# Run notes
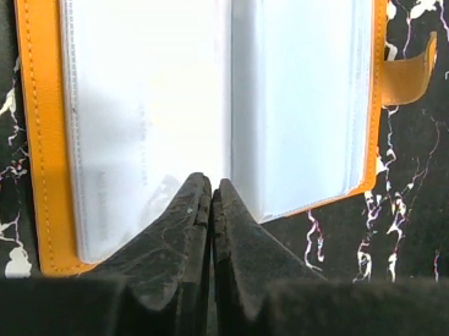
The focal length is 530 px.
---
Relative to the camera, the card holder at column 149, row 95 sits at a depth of 17.8 cm.
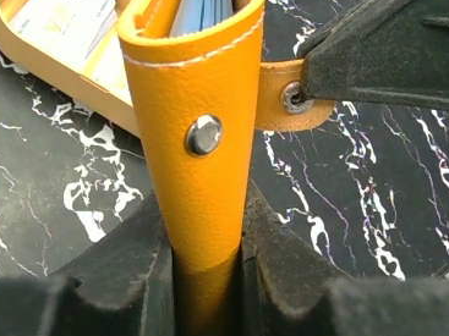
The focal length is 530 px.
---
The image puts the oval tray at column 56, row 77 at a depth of 38.6 cm.
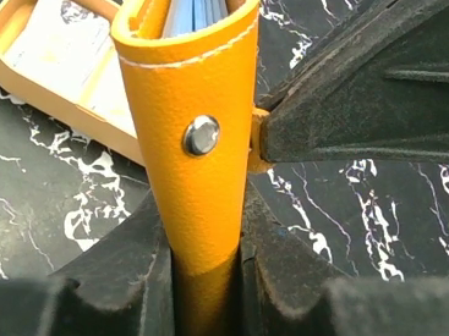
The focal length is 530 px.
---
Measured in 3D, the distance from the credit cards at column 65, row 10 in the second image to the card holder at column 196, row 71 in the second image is 36.5 cm.
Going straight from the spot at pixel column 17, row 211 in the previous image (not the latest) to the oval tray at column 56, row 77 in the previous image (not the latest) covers 10.1 cm.
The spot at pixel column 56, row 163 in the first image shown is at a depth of 17.2 cm.
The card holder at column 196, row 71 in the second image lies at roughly 7.2 cm from the camera.
